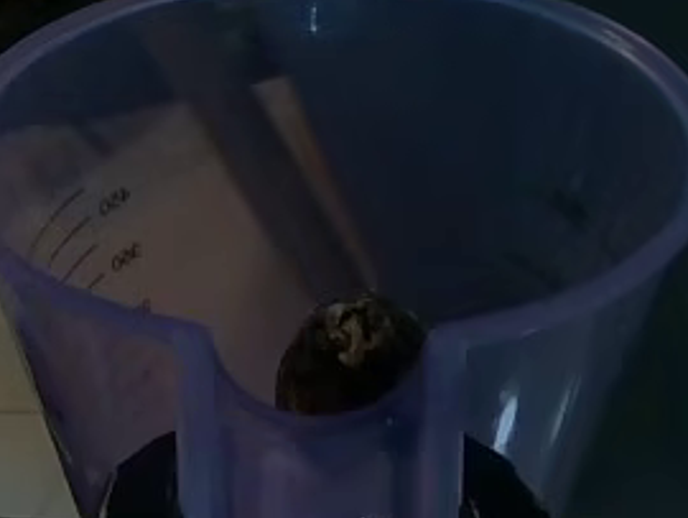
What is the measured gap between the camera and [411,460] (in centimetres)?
8.7

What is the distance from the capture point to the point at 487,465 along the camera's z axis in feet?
0.29

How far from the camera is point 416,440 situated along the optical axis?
0.09 meters

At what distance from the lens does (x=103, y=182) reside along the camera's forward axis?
161 millimetres

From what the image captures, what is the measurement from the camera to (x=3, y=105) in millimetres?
134

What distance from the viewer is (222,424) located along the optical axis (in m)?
0.08

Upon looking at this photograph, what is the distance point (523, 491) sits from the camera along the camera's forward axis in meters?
0.09

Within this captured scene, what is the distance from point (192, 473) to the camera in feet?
0.26

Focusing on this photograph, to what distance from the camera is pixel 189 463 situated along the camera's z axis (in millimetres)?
81
